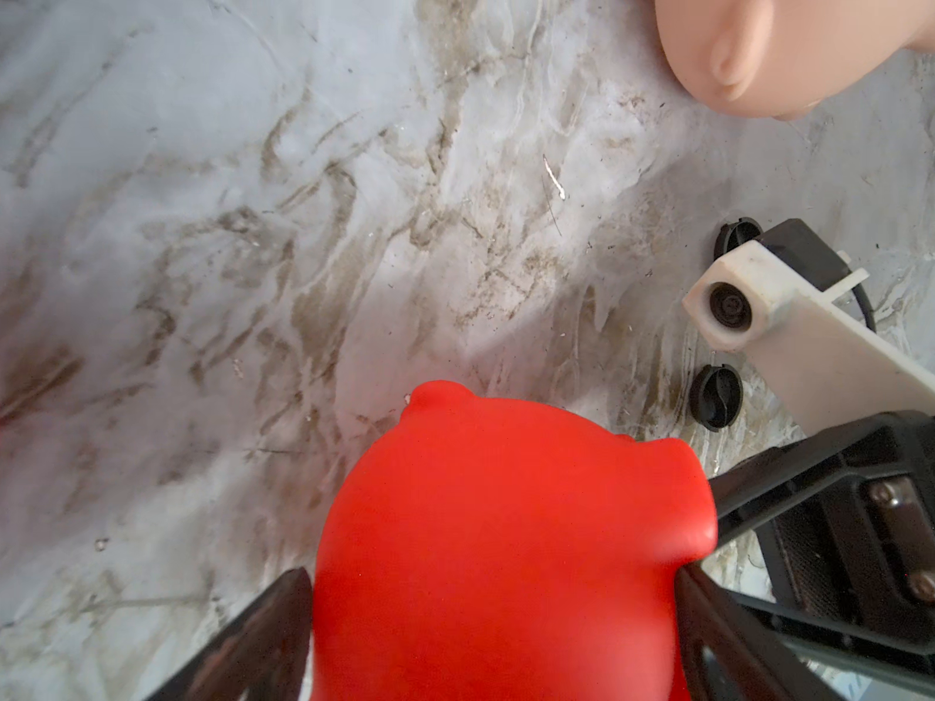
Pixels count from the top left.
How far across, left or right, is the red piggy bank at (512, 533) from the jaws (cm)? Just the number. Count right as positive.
+0.3

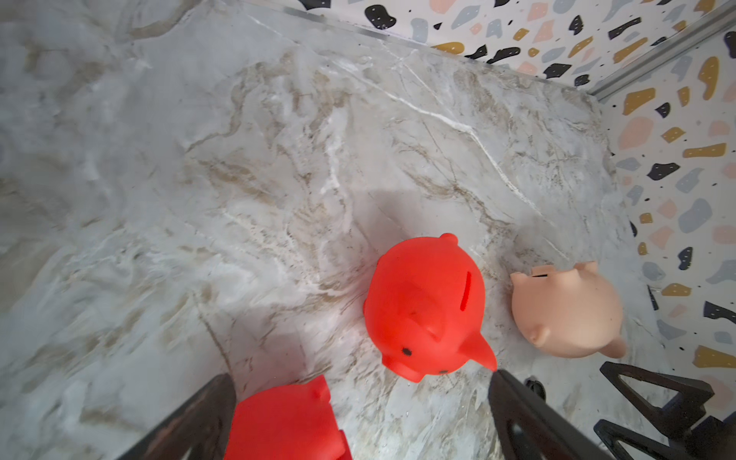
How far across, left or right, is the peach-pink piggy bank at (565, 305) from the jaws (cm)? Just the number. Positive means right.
+22.3

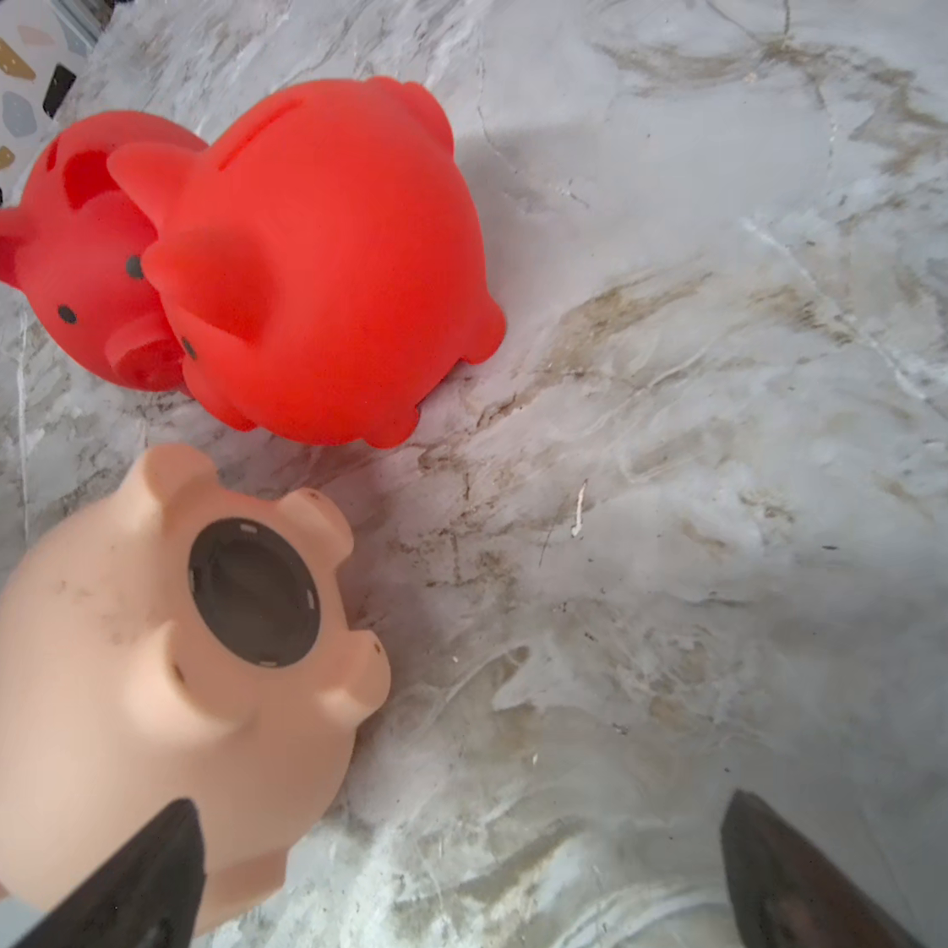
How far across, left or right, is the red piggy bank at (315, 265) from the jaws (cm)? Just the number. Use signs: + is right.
-4.5

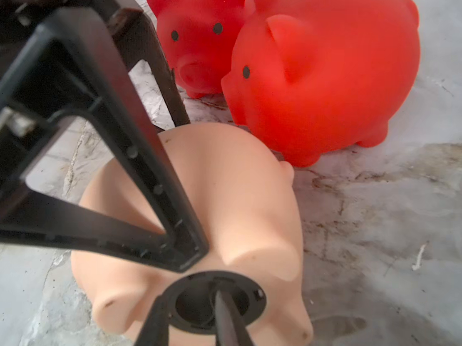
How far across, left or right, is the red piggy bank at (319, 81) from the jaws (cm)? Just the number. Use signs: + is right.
+6.6

